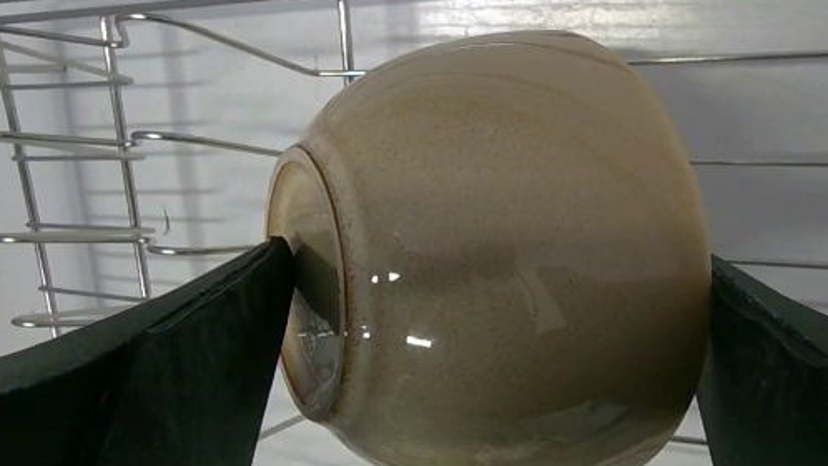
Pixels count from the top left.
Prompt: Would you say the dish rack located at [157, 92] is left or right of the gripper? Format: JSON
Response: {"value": "left"}

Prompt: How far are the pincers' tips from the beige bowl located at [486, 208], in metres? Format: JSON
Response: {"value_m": 0.036}

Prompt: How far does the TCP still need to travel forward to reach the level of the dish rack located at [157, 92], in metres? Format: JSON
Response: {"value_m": 0.126}

